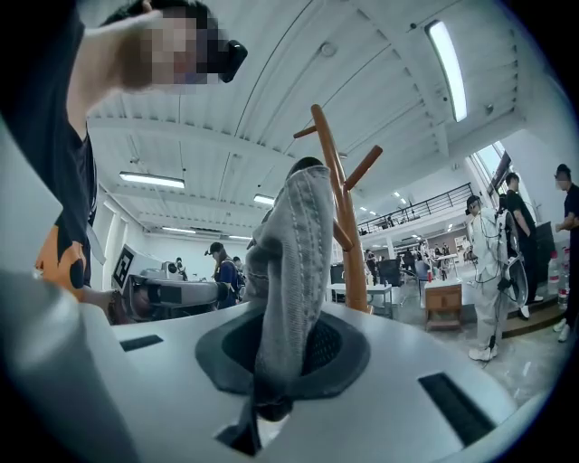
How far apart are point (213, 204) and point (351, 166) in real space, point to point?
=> About 319 centimetres, straight-line.
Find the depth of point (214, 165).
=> 202 centimetres from the camera.
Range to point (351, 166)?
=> Maybe 219 centimetres.
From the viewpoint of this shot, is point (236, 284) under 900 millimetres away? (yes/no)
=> No.
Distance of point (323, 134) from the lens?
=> I'd say 27 centimetres.
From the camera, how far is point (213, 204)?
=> 310 centimetres or so.
